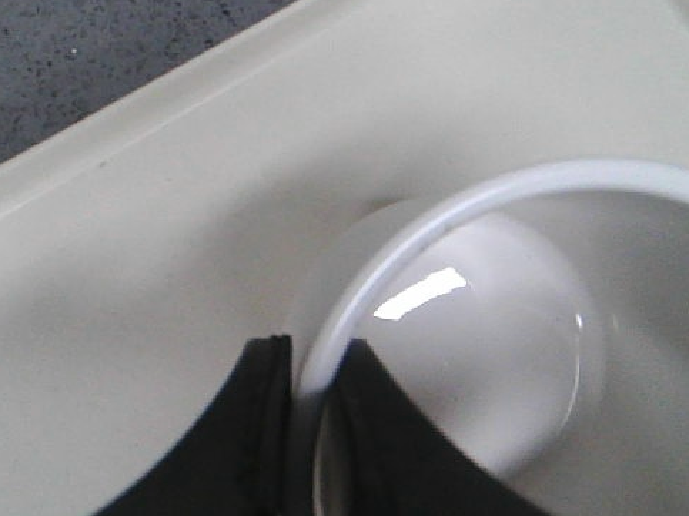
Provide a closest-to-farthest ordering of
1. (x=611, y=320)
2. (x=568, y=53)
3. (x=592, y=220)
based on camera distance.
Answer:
(x=592, y=220)
(x=611, y=320)
(x=568, y=53)

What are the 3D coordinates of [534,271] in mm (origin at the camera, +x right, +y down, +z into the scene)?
(46, 3, 174)

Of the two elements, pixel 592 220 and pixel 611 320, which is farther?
pixel 611 320

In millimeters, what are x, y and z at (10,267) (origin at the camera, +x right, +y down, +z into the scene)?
(-96, 3, 198)

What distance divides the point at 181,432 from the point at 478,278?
9.4 centimetres

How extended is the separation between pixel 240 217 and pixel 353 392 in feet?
0.40

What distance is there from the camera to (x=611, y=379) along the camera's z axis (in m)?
0.17

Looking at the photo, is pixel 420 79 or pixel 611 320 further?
pixel 420 79

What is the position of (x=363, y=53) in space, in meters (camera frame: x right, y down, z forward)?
(0.006, -0.067, 0.227)

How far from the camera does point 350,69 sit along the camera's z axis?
0.23 m

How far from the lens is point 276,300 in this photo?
21.1cm

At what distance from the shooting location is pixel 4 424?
19.2cm

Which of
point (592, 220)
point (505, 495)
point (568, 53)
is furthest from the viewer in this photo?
point (568, 53)

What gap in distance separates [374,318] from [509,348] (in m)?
0.04

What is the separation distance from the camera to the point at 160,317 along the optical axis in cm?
20.4

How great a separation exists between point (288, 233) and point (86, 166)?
6.4cm

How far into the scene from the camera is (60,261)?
0.659 feet

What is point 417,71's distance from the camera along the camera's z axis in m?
0.23

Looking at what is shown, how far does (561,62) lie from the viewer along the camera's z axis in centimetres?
23.9

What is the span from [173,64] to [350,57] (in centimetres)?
5.7

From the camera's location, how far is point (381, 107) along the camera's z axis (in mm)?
225

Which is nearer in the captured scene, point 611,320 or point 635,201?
point 635,201

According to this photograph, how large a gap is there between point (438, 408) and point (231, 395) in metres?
0.10
